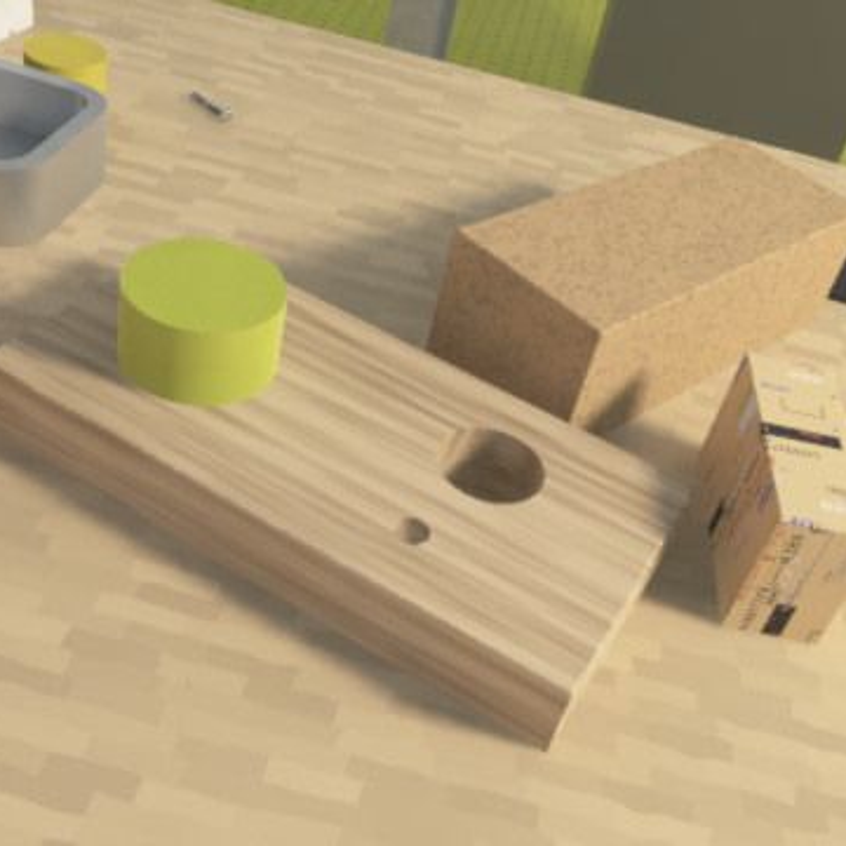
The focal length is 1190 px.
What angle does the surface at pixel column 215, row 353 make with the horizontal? 90 deg
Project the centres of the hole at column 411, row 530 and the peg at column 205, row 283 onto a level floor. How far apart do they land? 4.1 inches
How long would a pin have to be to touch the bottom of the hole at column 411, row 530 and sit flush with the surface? 0.2 inches
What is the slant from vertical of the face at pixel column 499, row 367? 0 deg
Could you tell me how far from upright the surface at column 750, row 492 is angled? 0 deg
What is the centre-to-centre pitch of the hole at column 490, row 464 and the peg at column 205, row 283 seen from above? 4.2 inches
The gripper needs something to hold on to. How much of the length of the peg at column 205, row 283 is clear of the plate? 1.2 inches
